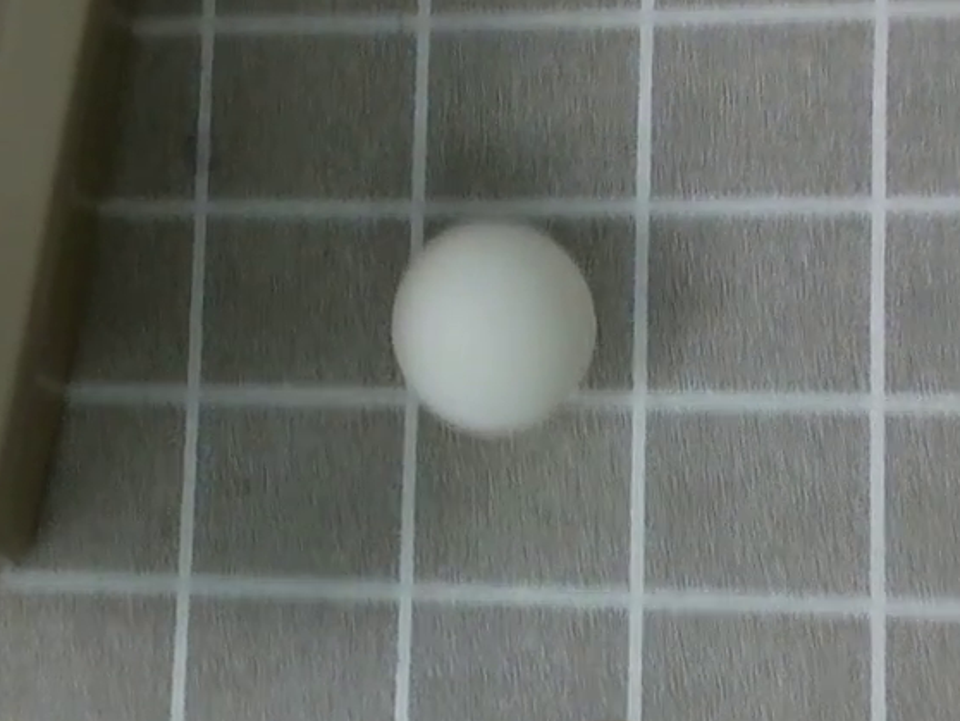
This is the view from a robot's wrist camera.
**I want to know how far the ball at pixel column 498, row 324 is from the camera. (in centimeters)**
Around 29.5 cm.

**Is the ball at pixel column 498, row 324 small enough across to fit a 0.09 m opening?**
yes

